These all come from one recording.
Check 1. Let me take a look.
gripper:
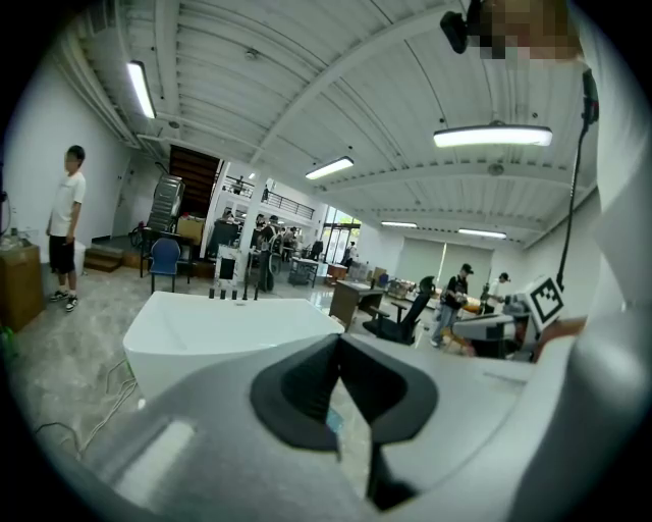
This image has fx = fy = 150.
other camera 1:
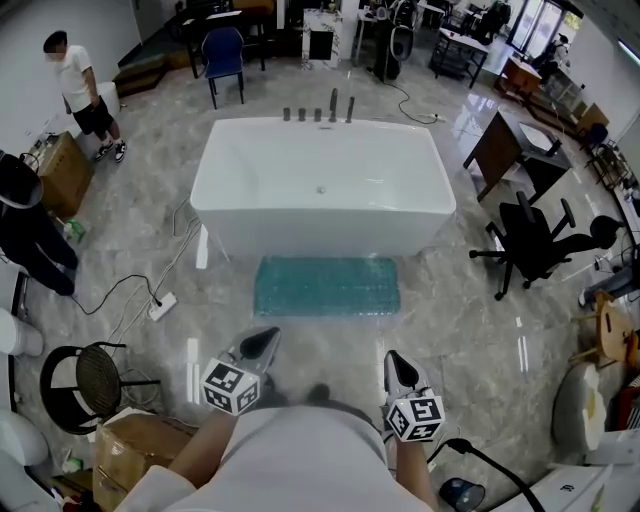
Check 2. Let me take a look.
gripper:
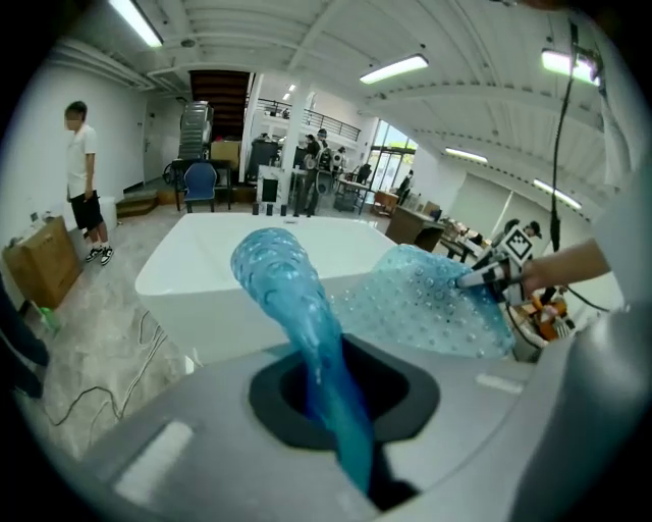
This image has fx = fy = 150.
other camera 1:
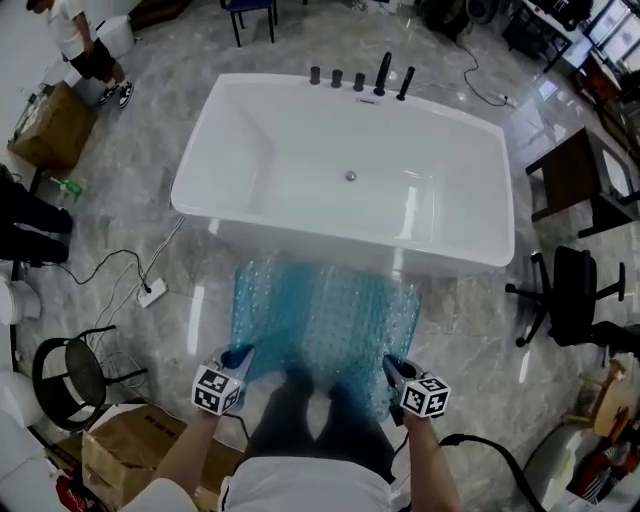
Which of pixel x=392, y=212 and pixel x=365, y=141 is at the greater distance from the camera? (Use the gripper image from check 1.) Pixel x=392, y=212.
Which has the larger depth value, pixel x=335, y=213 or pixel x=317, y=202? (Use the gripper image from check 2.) Pixel x=335, y=213.
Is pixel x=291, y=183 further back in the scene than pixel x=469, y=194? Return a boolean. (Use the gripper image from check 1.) True
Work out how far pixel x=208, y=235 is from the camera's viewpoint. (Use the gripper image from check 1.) 289 cm.
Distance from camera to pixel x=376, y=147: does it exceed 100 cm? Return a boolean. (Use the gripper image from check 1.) True
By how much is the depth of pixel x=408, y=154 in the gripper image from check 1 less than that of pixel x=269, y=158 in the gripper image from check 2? 80 cm.
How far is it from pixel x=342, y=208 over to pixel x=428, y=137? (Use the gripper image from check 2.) 329 cm.
